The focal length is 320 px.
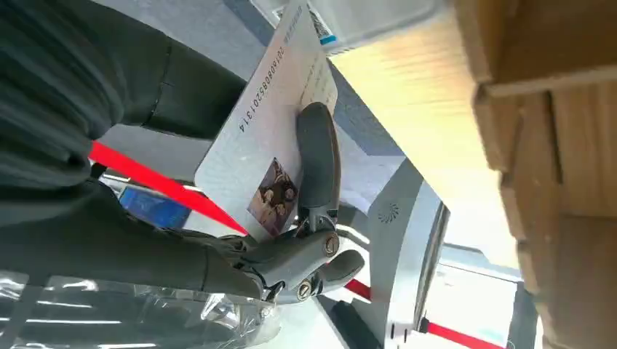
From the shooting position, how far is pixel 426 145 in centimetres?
25.9

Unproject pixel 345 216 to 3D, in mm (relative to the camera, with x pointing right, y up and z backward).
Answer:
(380, -416, -3300)

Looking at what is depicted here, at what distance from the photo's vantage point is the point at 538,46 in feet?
0.219

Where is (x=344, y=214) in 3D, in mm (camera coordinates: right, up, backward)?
(375, -396, -3323)

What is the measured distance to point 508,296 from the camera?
2.890 meters

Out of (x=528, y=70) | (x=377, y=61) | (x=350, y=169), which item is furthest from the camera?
(x=350, y=169)

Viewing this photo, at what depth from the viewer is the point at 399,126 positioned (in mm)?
248

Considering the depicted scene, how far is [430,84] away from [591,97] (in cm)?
10.0

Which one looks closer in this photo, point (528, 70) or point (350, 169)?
point (528, 70)

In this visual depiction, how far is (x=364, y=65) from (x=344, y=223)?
3.126 meters

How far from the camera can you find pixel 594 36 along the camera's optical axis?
61 mm

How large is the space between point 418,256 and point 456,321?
89.79 inches

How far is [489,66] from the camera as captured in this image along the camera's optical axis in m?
0.067

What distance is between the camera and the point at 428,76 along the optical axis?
0.612 feet

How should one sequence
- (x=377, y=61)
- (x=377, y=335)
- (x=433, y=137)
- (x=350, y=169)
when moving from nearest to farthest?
(x=377, y=61)
(x=433, y=137)
(x=377, y=335)
(x=350, y=169)

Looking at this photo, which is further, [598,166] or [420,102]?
[420,102]

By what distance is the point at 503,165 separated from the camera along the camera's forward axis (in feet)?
0.267

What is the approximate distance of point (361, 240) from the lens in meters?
3.289

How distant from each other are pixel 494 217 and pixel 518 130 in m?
0.294

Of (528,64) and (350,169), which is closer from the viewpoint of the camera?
(528,64)

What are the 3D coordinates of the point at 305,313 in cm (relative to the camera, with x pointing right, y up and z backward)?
(-3.4, -128.8, -294.3)

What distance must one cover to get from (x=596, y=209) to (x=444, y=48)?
0.321ft
